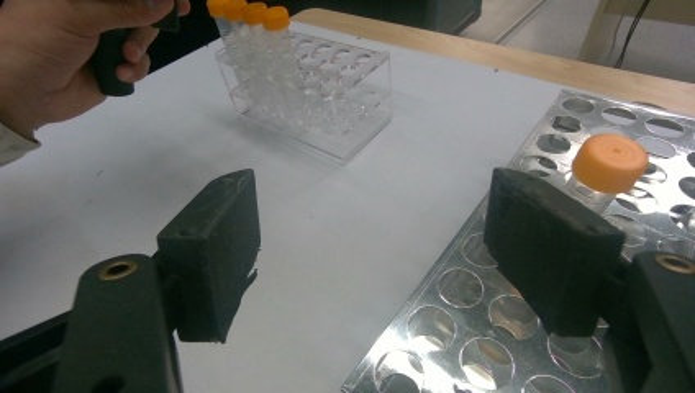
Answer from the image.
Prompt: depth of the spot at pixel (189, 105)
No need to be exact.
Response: Estimated at 43 cm.

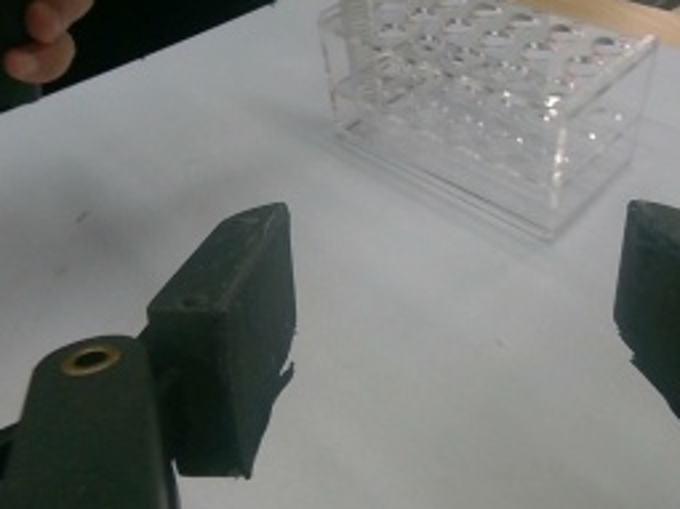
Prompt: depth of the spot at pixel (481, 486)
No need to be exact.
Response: Estimated at 19 cm.

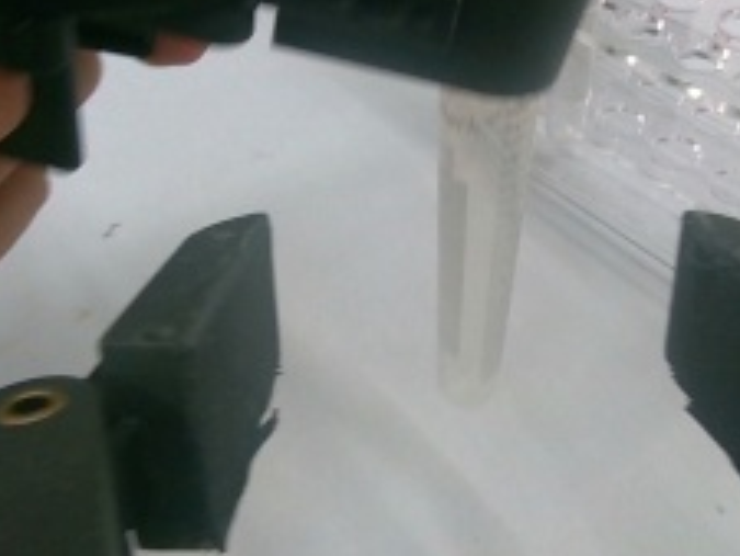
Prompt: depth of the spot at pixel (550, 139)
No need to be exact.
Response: Estimated at 27 cm.

